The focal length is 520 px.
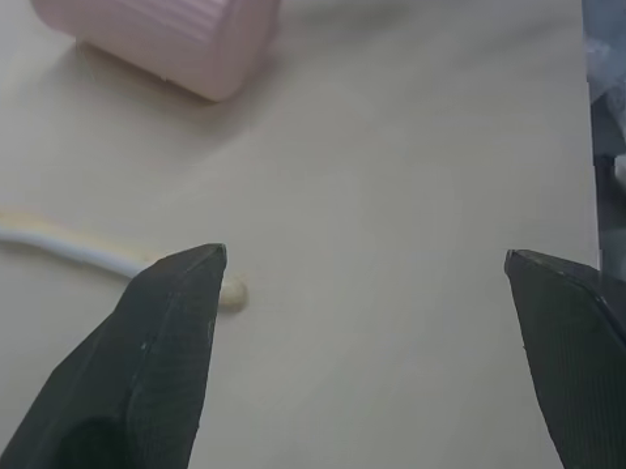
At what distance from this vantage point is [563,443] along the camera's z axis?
0.08 metres

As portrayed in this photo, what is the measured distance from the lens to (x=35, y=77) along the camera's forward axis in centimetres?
28.1

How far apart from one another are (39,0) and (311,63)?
14.0cm

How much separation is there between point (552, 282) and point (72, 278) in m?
0.20

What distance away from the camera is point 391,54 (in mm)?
299

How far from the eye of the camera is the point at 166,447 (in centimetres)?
6.9

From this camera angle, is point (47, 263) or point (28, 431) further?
point (47, 263)

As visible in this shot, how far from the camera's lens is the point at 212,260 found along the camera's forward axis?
0.313 ft

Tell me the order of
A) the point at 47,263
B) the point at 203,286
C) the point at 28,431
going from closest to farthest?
the point at 28,431, the point at 203,286, the point at 47,263

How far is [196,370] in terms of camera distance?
0.08 meters

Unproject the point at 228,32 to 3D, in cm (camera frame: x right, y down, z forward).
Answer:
(-4.0, -9.6, 24.3)

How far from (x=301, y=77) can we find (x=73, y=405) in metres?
0.25

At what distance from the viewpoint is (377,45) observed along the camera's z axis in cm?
30.2

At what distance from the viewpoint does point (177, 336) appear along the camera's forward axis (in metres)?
0.07

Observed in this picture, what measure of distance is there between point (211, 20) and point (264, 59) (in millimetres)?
61

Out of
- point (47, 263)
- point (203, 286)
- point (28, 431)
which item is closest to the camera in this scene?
point (28, 431)

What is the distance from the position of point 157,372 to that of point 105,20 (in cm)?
23.2

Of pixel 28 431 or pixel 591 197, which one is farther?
pixel 591 197

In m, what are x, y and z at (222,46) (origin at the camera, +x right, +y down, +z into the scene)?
(-0.042, -0.089, 0.244)

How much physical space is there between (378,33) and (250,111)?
97 millimetres

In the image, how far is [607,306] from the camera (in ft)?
0.23

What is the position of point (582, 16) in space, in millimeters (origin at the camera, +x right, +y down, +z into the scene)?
(178, -145, 330)
